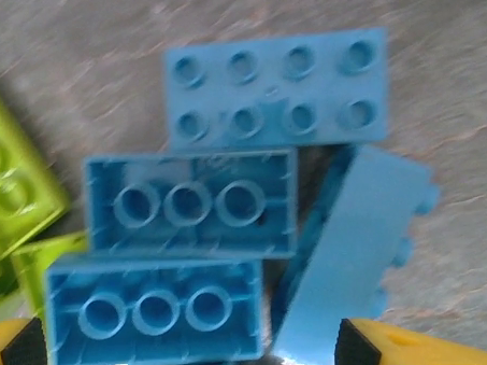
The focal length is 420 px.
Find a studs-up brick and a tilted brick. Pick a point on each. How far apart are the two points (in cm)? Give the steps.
Studs-up brick: pixel (275, 86), depth ≈ 12.2 cm
Tilted brick: pixel (349, 257), depth ≈ 11.2 cm
Difference across the image ≈ 5.1 cm
Depth difference = 12.2 - 11.2 = 1.0 cm
Distance = sqrt(difference across the image^2 + depth difference^2) = sqrt(5.1^2 + 1.0^2) = 5.2 cm
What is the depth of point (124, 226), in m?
0.14
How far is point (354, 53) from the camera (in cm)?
11.7
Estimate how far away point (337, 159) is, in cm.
13.2
